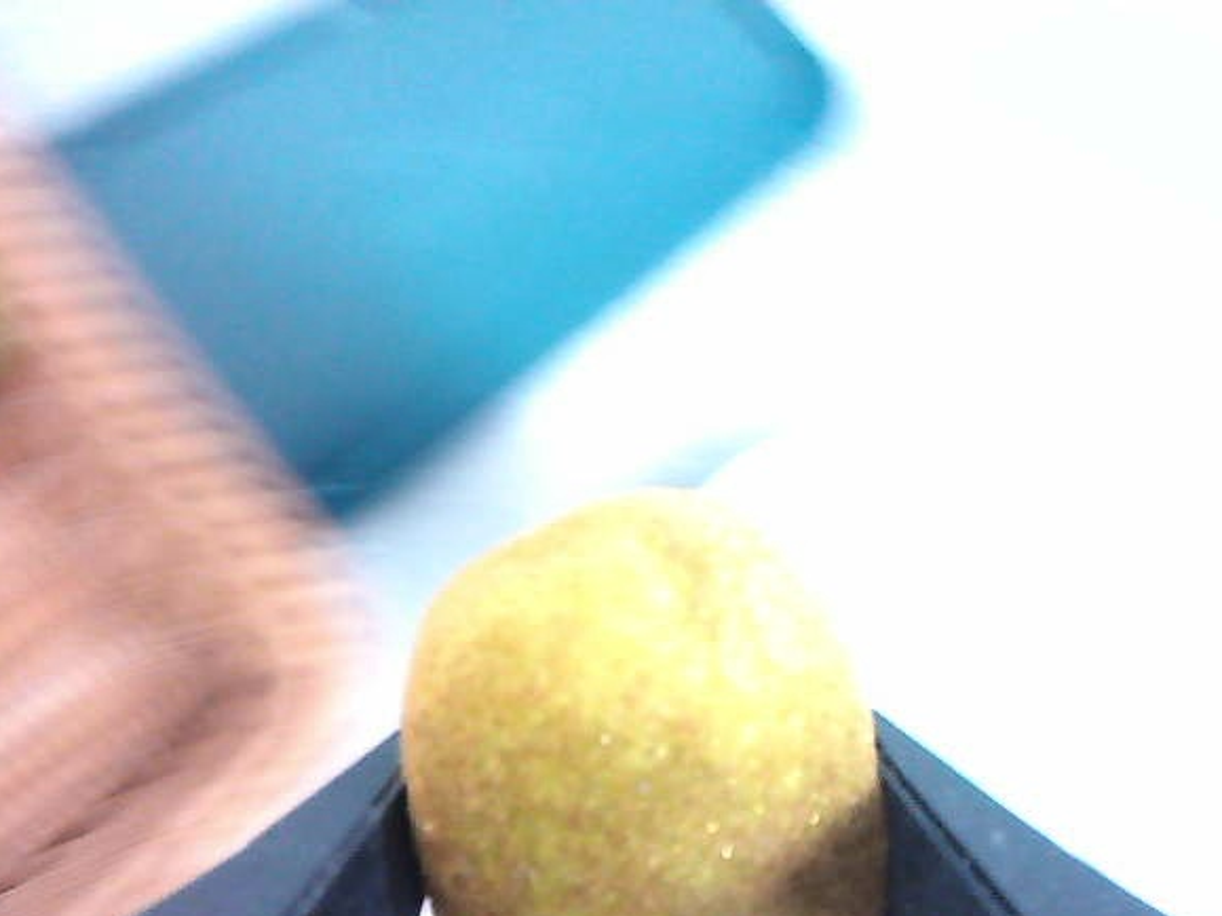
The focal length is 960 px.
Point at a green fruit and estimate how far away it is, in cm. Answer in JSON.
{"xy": [646, 811], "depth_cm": 8.6}
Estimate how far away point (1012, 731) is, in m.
0.33
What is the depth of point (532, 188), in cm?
34.0
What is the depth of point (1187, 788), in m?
0.34
